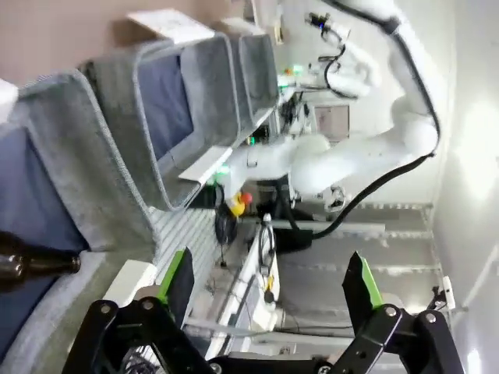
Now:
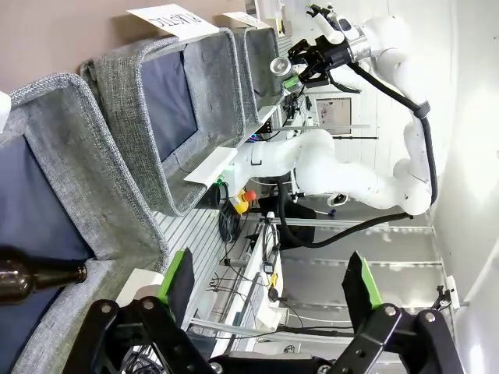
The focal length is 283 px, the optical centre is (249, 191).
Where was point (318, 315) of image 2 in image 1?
[314, 318]
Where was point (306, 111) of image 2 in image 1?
[304, 118]
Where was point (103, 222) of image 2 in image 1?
[98, 214]
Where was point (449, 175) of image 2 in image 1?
[448, 181]
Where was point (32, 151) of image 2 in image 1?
[33, 143]
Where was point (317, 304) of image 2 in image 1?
[314, 307]
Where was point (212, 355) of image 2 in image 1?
[209, 355]
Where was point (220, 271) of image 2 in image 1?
[216, 273]
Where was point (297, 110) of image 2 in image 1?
[295, 117]
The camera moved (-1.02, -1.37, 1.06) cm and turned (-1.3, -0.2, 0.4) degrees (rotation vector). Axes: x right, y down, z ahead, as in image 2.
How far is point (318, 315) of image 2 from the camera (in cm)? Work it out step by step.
Same point in image 1: (314, 318)
Lens distortion: too large to triangulate
Depth by eye ≈ 271.4 cm
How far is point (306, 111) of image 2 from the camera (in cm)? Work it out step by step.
Same point in image 1: (304, 118)
Lens distortion: small
With the camera's turn undone = (304, 118) rotated by (1.3, 0.2, -0.4) degrees = (305, 111)
Shift in x = 305 - 306 = -1 px, too small to triangulate
Depth by eye ≈ 277.5 cm
